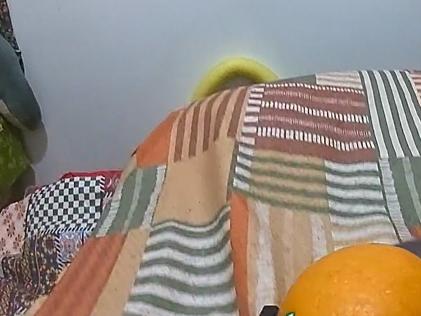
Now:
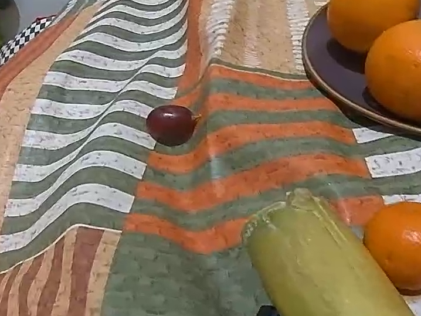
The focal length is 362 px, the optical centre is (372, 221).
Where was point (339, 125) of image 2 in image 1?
out of view
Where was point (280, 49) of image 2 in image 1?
out of view
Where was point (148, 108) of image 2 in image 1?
out of view
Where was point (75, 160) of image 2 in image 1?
out of view
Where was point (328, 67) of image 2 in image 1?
out of view
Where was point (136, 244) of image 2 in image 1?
out of view
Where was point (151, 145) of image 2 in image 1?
out of view
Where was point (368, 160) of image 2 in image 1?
out of view
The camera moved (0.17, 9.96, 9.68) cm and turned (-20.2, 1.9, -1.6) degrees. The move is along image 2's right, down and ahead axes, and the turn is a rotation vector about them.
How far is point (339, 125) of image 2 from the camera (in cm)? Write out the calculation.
Match in image 1: out of view, so can't triangulate
Depth ≈ 18.1 cm
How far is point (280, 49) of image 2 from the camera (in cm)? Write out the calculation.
Match in image 1: out of view, so can't triangulate
Depth ≈ 21.5 cm
